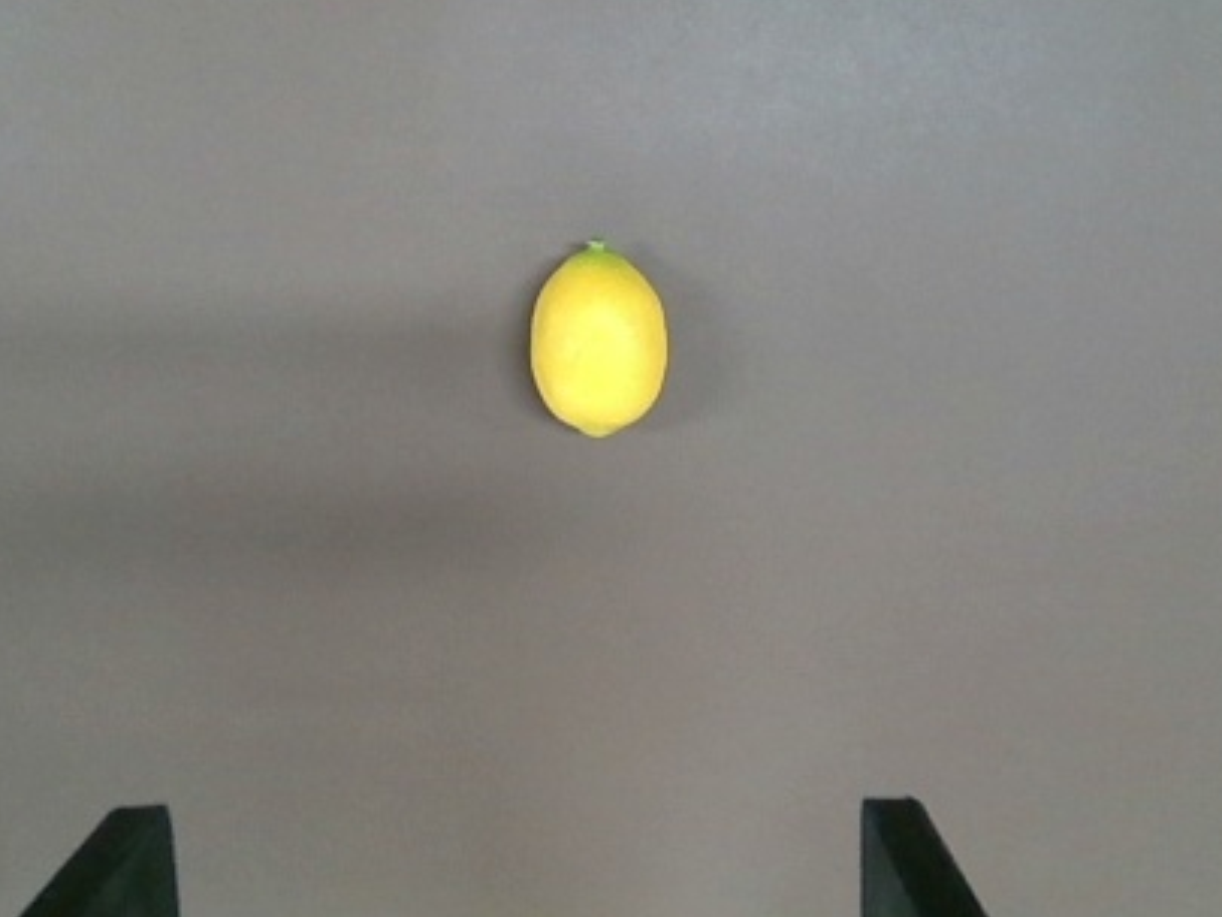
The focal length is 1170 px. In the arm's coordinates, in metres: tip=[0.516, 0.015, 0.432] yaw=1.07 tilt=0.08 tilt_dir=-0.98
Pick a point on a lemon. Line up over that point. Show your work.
Lemon: at (601, 345)
Going straight down, the gripper lands at: (595, 378)
Offset right in the image ≈ 0.003 m
Offset up in the image ≈ 0.015 m
Image right, in the arm's axes = (cos(yaw), sin(yaw)) = (cos(1.07), sin(1.07)) = (0.480, 0.877)
Image up, in the arm's axes = (-sin(yaw), cos(yaw)) = (-0.877, 0.480)
Move = offset right × image right + offset up × image up = 0.003 × (0.480, 0.877) + 0.015 × (-0.877, 0.480) = (-0.012, 0.010) m
Target = tip + move = (0.516, 0.015) + (-0.012, 0.010) = (0.504, 0.025) m
Length of the move = √((-0.012)² + 0.010²) = 0.016 m
Lined up before moving (within 0.02 m)? 0.016 < 0.02, so yes
